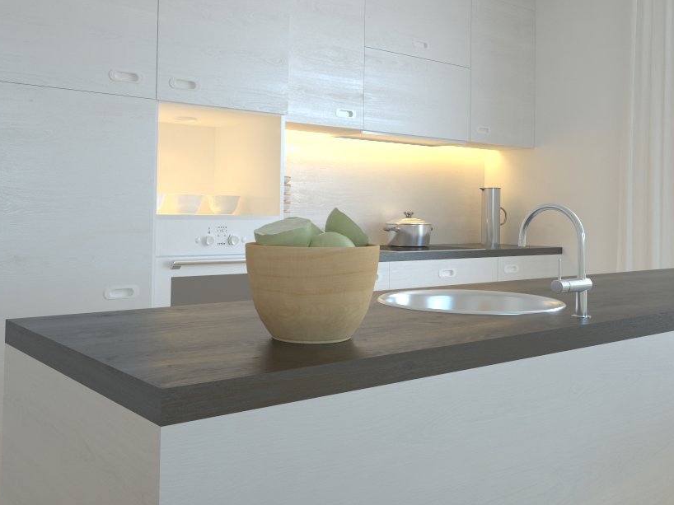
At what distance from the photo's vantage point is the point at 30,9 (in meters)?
2.37

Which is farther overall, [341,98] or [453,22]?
[453,22]

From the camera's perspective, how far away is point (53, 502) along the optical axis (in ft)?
3.48

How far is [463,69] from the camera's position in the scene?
403cm

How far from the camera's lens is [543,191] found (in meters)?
4.43

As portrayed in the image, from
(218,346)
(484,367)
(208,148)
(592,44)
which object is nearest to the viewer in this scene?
(218,346)

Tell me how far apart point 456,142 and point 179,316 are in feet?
9.80

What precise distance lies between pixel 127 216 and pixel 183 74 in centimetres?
58

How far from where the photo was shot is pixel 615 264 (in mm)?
4087

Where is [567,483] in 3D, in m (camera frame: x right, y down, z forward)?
(0.39, 0.39, 1.28)

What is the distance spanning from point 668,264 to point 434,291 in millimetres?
2459

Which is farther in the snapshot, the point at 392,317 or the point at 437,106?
the point at 437,106

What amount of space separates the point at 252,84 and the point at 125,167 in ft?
2.12

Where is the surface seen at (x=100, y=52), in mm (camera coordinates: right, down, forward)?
(-837, -708, 2529)

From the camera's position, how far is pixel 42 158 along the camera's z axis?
2.43 metres

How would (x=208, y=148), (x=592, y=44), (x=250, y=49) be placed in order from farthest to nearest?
1. (x=592, y=44)
2. (x=208, y=148)
3. (x=250, y=49)

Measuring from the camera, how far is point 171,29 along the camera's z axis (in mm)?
2692

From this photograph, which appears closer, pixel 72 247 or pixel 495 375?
pixel 495 375

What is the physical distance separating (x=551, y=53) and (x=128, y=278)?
2.96 m

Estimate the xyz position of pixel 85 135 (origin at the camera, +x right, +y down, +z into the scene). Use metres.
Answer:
(-0.88, -0.41, 2.51)

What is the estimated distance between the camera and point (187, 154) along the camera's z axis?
3.40 metres

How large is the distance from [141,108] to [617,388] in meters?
1.93

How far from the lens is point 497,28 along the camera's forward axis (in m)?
4.19
